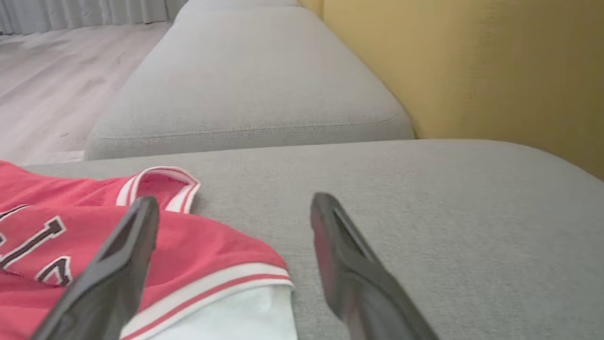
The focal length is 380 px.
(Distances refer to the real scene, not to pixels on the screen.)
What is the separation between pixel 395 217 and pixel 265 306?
0.486ft

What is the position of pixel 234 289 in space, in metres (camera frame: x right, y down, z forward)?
(-0.043, 0.077, 0.243)

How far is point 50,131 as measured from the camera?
137.2 centimetres

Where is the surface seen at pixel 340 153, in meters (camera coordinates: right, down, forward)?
(0.043, -0.019, 0.461)

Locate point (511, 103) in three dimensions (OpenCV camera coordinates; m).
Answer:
(0.286, -0.092, 0.590)

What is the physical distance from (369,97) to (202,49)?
437 mm

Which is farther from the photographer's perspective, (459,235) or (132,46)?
(132,46)

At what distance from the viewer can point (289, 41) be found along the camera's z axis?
0.942 meters

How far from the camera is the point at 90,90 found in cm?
180.2

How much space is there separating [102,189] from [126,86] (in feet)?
1.680

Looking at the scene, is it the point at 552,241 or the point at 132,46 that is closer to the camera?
the point at 552,241

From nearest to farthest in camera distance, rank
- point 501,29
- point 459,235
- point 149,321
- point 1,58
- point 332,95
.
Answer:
1. point 149,321
2. point 459,235
3. point 501,29
4. point 332,95
5. point 1,58

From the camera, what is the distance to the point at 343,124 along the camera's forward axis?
0.627 metres

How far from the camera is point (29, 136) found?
133.4 centimetres

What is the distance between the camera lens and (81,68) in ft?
7.024

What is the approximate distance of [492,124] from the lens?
607mm

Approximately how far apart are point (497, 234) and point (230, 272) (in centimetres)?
22.0

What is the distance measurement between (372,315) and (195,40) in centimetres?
103.5

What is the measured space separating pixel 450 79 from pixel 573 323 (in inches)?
16.62

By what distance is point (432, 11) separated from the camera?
648 mm

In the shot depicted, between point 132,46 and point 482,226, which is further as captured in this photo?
point 132,46

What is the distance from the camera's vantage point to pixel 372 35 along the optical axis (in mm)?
930

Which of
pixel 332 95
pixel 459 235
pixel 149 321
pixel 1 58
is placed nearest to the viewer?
pixel 149 321
